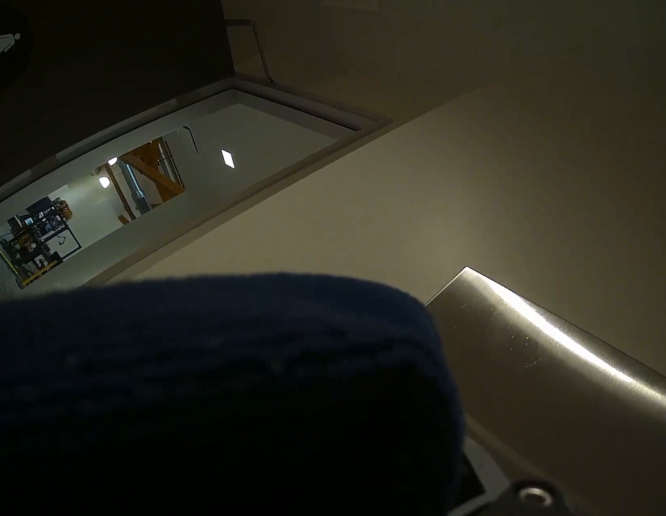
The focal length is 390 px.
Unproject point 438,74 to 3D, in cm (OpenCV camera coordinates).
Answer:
(35.4, -64.6, 134.6)

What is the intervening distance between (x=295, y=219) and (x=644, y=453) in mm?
425

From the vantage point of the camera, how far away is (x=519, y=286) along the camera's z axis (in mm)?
358

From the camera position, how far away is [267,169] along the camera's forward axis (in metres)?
2.76

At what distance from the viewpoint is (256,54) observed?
1.69 meters

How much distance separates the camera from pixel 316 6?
1.61m

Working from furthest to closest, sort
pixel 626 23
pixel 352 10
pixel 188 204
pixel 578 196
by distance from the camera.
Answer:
pixel 188 204, pixel 352 10, pixel 626 23, pixel 578 196

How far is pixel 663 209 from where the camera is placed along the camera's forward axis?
424 millimetres

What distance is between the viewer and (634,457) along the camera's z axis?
18.9 centimetres

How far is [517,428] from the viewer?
217mm

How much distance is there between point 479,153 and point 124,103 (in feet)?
4.87

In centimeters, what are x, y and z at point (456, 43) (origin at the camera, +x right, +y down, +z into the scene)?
(38.8, -71.2, 124.7)

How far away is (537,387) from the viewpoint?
0.776ft

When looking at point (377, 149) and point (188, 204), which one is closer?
point (377, 149)

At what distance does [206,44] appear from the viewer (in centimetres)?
165.5

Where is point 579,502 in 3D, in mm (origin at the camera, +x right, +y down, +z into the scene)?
(137, 136, 177)

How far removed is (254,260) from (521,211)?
1.046ft

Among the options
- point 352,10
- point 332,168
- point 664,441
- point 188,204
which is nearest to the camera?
point 664,441

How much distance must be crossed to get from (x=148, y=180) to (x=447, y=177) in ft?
14.28

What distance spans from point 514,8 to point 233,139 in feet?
7.29

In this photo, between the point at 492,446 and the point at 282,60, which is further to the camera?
the point at 282,60

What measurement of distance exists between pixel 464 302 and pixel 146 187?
456.3cm

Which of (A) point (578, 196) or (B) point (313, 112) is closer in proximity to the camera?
(A) point (578, 196)
